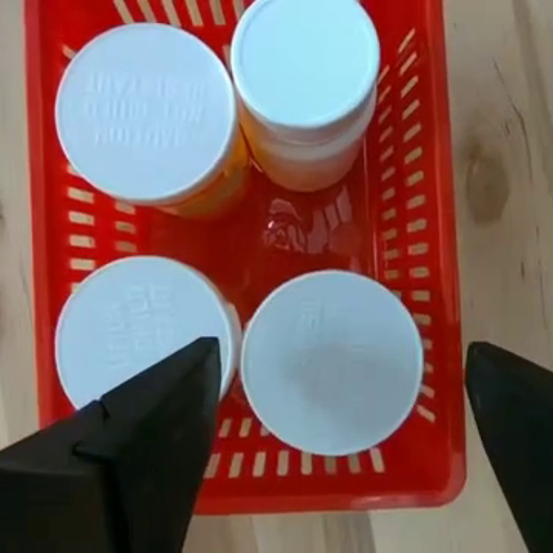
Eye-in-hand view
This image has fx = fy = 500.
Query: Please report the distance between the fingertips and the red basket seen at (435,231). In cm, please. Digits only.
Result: 4.8
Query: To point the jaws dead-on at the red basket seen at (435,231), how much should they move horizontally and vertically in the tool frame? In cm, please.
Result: right 2.5 and up 2.2
